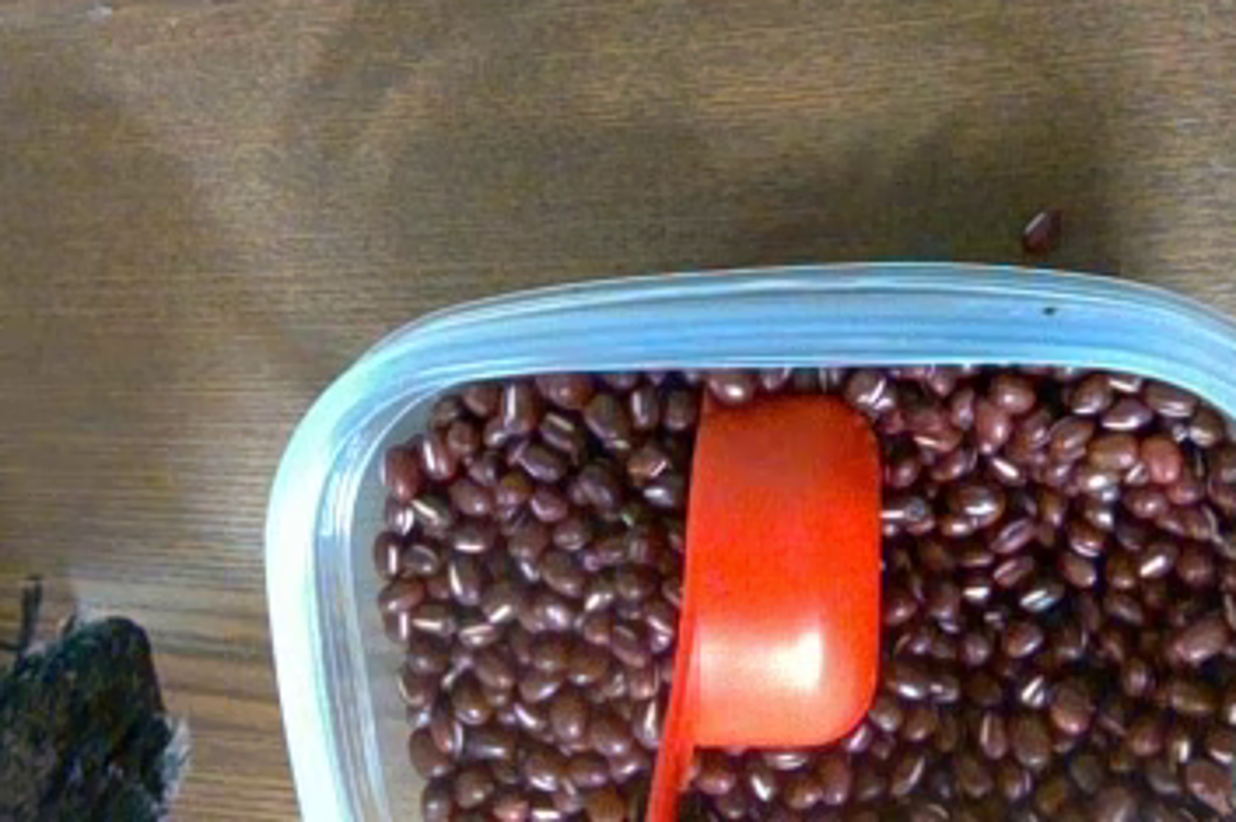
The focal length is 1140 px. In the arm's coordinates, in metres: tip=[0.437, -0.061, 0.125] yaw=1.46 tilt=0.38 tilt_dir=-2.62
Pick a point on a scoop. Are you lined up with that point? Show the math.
Scoop: pixel (786, 484)
Where the gripper would land: (836, 452)
Error right in the image ≈ -0.007 m
Error up in the image ≈ -0.004 m
Image right, in the arm's axes = (cos(yaw), sin(yaw)) = (cos(1.46), sin(1.46)) = (0.111, 0.994)
Image up, in the arm's axes = (-sin(yaw), cos(yaw)) = (-0.994, 0.111)
Move = error right * image right + error up * image up = -0.007 * (0.111, 0.994) + (-0.004) * (-0.994, 0.111) = (0.003, -0.007) m
Goal = tip + move = (0.437, -0.061) + (0.003, -0.007) = (0.440, -0.068) m
Length of the move = sqrt(0.003^2 + (-0.007)^2) = 0.008 m
Lined up (within 0.02 m)? 0.008 < 0.02, so yes
